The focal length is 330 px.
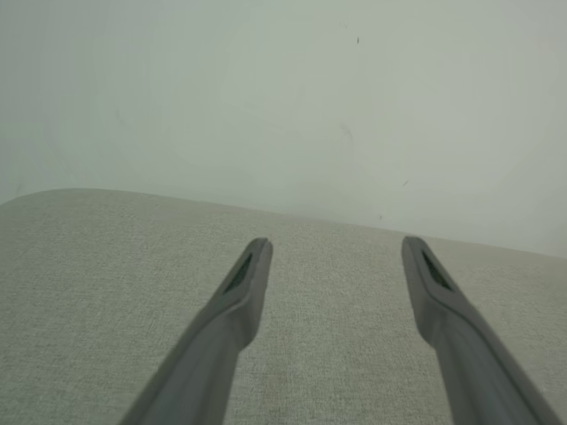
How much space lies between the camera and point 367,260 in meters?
0.35

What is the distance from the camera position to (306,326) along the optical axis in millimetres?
254

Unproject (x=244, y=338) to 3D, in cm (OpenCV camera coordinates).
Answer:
(-0.9, 3.0, 8.1)

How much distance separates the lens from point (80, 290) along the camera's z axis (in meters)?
0.27

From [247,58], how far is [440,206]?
0.51m

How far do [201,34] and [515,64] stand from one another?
0.59 meters

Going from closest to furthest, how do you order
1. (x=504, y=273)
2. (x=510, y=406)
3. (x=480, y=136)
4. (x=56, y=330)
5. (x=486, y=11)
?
(x=510, y=406)
(x=56, y=330)
(x=504, y=273)
(x=486, y=11)
(x=480, y=136)

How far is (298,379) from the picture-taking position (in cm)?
21.6

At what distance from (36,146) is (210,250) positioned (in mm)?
536

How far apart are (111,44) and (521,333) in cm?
70.8

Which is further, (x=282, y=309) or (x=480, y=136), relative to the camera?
(x=480, y=136)

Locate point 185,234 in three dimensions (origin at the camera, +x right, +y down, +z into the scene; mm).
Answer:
(-101, 22, 355)

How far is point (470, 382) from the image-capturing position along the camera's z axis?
0.06 m

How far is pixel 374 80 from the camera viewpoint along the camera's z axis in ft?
1.92

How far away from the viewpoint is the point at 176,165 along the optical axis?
67.1 cm

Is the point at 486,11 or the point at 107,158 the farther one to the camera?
the point at 107,158

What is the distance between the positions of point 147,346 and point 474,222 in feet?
2.44

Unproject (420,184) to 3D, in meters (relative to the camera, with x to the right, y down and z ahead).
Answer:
(0.300, -0.062, 0.684)

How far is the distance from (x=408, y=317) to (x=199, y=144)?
0.51m

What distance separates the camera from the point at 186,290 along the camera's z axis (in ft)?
0.92

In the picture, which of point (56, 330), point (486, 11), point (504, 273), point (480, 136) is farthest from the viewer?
point (480, 136)

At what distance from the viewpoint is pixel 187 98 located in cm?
60.8

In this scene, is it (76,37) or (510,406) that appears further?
(76,37)
